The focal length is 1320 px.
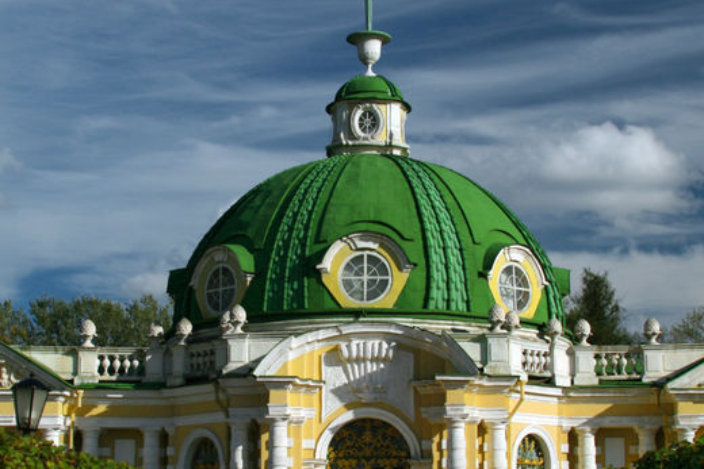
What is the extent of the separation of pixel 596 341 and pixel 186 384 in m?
31.9

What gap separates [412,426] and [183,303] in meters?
9.51

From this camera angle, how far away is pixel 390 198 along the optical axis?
3607 cm

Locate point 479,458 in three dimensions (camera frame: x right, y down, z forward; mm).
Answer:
(3140, 5514, 32092)

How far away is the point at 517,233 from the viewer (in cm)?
3807

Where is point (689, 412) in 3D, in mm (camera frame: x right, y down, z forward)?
(8708, 4603, 33678)

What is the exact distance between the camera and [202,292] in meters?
37.1

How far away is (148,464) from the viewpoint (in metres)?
35.3

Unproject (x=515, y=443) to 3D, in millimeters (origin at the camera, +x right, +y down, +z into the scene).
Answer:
(4182, 5377, 33522)

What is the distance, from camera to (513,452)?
3342 cm

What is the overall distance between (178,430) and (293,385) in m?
5.13

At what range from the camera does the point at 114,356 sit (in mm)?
37923

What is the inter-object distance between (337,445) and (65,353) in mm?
8800

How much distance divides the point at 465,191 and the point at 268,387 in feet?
31.5

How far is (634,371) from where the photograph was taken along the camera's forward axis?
1419 inches

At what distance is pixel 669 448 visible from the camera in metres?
12.5

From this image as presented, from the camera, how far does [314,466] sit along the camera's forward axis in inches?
1264

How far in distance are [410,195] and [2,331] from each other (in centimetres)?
3753
